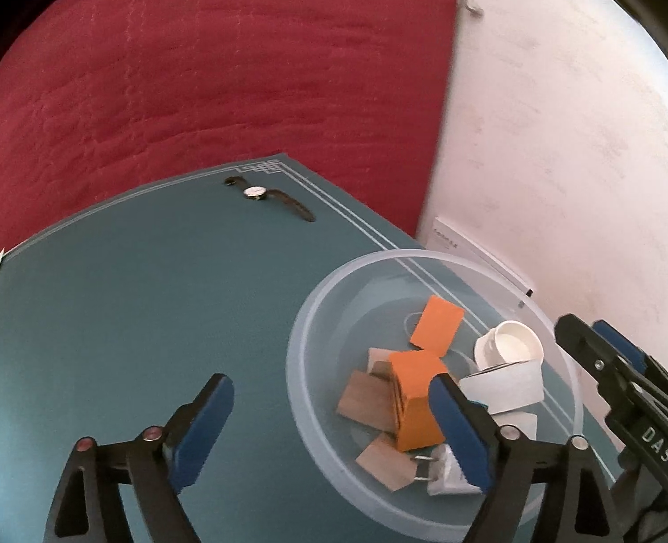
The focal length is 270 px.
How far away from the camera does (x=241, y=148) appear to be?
484 mm

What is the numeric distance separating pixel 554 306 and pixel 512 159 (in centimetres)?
41.3

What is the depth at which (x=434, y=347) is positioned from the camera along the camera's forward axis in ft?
0.624

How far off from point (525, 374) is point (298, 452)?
15.1 cm

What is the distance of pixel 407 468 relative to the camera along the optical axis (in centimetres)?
11.5

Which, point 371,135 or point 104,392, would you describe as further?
point 371,135

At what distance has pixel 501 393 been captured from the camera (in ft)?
0.467

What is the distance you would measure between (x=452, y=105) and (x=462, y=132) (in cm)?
9.5

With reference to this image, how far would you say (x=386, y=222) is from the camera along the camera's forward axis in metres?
0.342

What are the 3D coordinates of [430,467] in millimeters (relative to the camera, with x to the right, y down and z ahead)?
(55, 108, 119)

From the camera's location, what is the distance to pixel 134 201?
1.149 feet

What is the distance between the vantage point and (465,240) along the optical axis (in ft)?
2.604

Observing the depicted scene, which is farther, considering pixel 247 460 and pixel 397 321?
pixel 397 321

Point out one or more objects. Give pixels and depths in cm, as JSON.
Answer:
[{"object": "cup", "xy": [510, 346], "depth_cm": 18.3}, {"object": "bowl", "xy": [313, 308], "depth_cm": 17.4}, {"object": "table", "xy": [130, 321], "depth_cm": 18.6}, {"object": "watch", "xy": [264, 196], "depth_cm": 36.0}]

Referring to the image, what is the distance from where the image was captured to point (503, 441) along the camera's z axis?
0.058 meters

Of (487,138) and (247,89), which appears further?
(487,138)

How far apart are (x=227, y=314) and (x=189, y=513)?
0.151m

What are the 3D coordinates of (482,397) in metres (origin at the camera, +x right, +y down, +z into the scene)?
(0.097, 0.079, 0.146)
